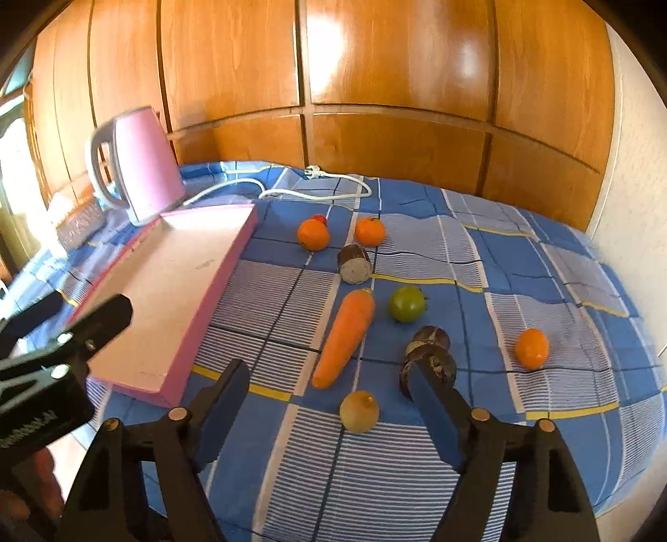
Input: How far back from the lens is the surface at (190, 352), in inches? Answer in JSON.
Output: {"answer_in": 7.1}
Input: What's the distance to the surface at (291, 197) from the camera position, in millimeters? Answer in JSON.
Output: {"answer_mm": 385}
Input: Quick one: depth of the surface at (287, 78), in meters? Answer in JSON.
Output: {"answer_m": 0.377}
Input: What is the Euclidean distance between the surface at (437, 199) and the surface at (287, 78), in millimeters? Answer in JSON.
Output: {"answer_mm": 383}
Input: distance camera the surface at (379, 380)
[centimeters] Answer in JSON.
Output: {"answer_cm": 17.8}
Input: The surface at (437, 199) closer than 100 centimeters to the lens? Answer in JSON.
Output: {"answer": true}
